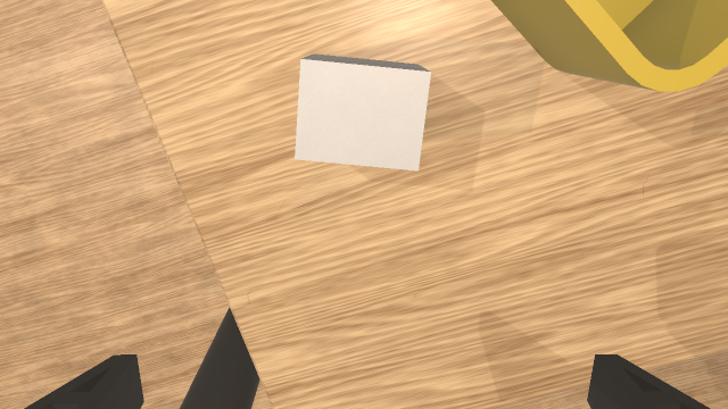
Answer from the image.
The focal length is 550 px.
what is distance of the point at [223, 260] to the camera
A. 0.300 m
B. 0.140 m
A. 0.300 m
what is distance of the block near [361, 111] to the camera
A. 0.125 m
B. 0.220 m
B. 0.220 m
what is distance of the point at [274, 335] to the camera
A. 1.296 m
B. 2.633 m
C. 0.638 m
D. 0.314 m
D. 0.314 m
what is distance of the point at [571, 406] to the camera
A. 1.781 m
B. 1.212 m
B. 1.212 m
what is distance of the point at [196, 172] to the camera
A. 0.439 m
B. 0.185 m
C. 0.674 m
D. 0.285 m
D. 0.285 m
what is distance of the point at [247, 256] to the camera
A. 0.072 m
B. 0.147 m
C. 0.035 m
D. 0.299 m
D. 0.299 m
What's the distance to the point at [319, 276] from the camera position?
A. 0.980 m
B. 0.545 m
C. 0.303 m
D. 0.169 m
C. 0.303 m
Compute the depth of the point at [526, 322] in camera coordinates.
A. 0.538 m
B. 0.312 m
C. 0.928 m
B. 0.312 m
